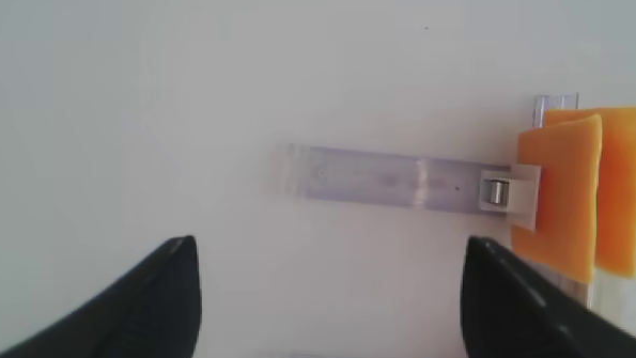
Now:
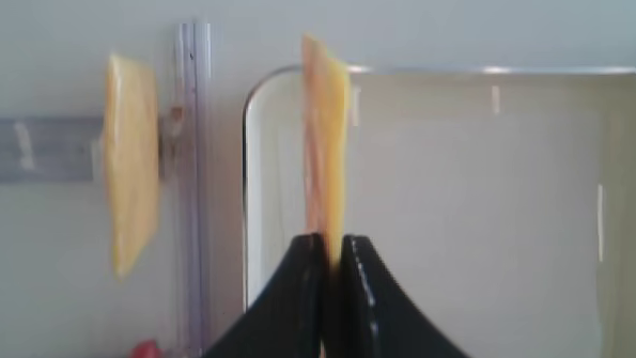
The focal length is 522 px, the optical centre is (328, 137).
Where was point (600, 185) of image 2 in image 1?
out of view
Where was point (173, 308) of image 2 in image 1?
hidden
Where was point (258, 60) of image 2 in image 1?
hidden
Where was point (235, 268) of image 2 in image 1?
hidden
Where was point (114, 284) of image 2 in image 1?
hidden
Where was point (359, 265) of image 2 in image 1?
on the gripper
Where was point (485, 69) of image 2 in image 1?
out of view
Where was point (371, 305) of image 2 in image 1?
on the gripper
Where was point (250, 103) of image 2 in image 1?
hidden
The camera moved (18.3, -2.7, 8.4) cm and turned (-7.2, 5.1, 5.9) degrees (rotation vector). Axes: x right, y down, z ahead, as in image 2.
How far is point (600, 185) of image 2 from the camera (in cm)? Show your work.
In image 1: out of view, so can't triangulate
Estimated depth ~ 33.0 cm
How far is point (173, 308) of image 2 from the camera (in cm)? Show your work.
In image 1: hidden, so can't triangulate
Estimated depth ~ 29.5 cm
